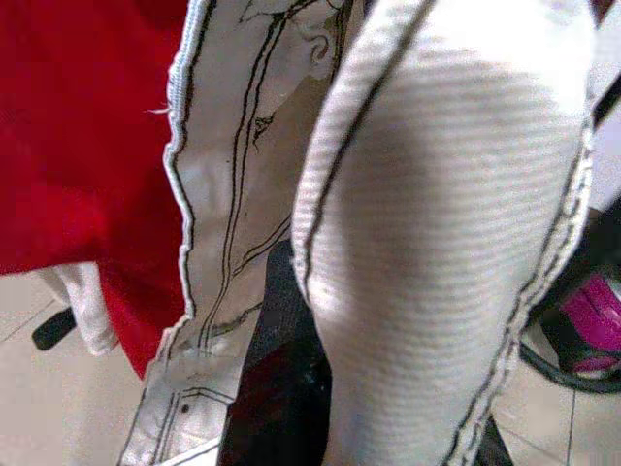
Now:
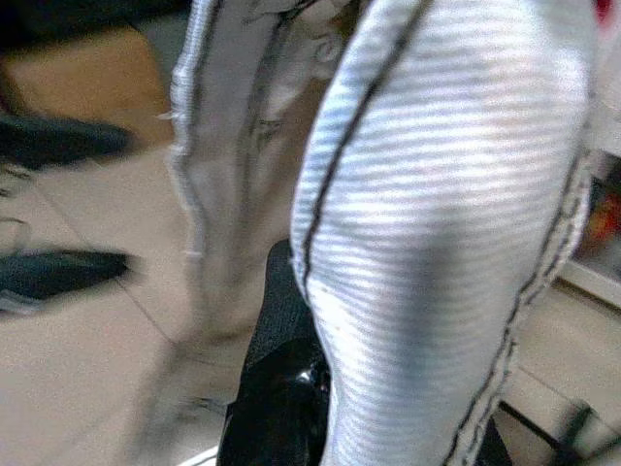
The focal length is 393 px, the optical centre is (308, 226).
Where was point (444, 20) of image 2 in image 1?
moved
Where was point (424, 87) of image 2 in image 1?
moved
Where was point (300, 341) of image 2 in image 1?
on the gripper
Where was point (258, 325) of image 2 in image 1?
on the gripper
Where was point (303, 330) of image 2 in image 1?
on the gripper
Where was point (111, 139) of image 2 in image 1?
out of view
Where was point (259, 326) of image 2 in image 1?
on the gripper
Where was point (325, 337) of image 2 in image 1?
moved
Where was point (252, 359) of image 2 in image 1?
on the gripper
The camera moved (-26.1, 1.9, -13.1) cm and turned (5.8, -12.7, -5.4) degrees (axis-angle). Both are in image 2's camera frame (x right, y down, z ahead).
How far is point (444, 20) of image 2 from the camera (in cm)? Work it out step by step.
Same point in image 1: it moved, so can't triangulate
Depth ~ 4.8 cm
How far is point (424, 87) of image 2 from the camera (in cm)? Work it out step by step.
Same point in image 1: it moved, so can't triangulate
Depth ~ 5.0 cm
